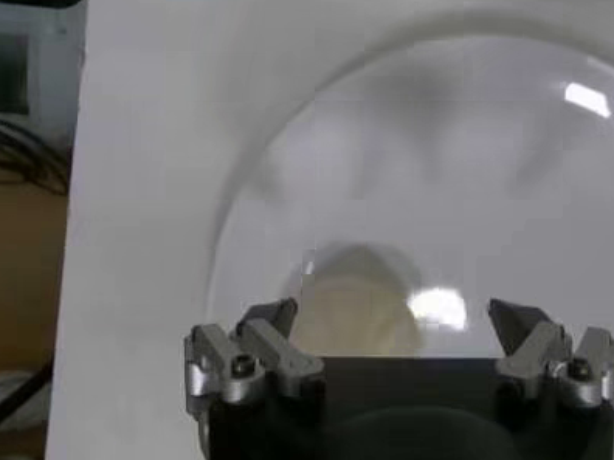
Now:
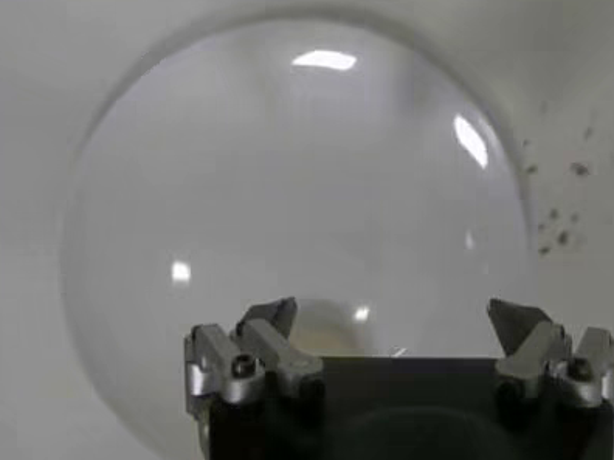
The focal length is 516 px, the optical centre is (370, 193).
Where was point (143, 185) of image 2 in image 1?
[288, 257]
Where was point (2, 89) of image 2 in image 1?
[122, 172]
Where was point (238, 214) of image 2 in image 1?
[395, 274]
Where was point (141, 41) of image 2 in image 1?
[261, 93]
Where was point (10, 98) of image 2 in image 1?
[132, 181]
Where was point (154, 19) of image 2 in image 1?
[271, 66]
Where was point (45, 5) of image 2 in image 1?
[155, 72]
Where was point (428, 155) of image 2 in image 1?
[606, 172]
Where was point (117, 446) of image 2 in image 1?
out of view
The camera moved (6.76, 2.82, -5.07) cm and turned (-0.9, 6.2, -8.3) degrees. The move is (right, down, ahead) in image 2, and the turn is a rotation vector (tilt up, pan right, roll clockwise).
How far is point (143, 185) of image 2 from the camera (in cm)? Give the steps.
Same point in image 1: (288, 257)
Lens distortion: small
With the camera's turn undone = (288, 257) rotated by (0.9, -6.2, 8.3) degrees = (222, 233)
Disparity in x = 222 - 143 = 79 px
Pixels from centre = 222 - 370 = -148 px
Depth = (focal length · move right - pixels from centre · move ahead) / disparity = (516 · 6.76 - (-148) · (-5.07)) / 79 = (3488.16 - 750.36) / 79 = 2737.8 / 79 = 34.7 cm
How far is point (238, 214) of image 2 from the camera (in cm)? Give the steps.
Same point in image 1: (395, 274)
Lens distortion: small
With the camera's turn undone = (395, 274) rotated by (0.9, -6.2, 8.3) degrees = (328, 265)
Disparity in x = 328 - 238 = 90 px
Pixels from centre = 328 - 370 = -42 px
Depth = (focal length · move right - pixels from centre · move ahead) / disparity = (516 · 6.76 - (-42) · (-5.07)) / 90 = (3488.16 - 212.94) / 90 = 3275.22 / 90 = 36.4 cm
